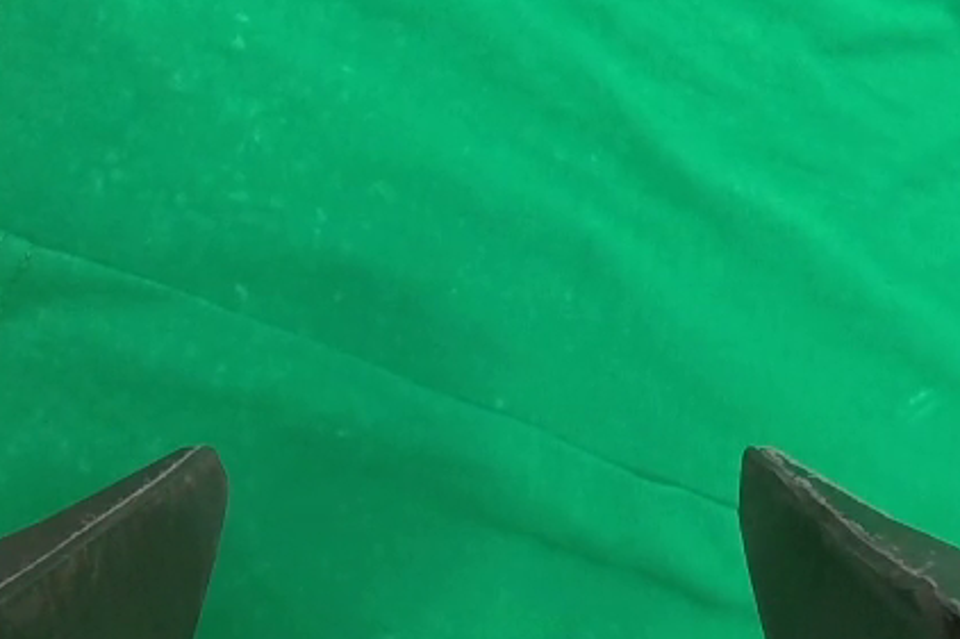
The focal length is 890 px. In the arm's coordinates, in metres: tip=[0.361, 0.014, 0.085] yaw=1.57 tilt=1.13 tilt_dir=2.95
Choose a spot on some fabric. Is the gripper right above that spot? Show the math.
Fabric: pixel (469, 148)
Where the gripper would land: (372, 491)
Error right in the image ≈ 0.022 m
Error up in the image ≈ 0.092 m
Image right, in the arm's axes = (cos(yaw), sin(yaw)) = (cos(1.57), sin(1.57)) = (0.001, 1.000)
Image up, in the arm's axes = (-sin(yaw), cos(yaw)) = (-1.000, 0.001)
Move = error right × image right + error up × image up = 0.022 × (0.001, 1.000) + 0.092 × (-1.000, 0.001) = (-0.092, 0.022) m
New position = tip + move = (0.361, 0.014) + (-0.092, 0.022) = (0.269, 0.036) m
Distance to move = √((-0.092)² + 0.022²) = 0.095 m
Lined up (within 0.02 m)? 0.095 ≥ 0.02, so no
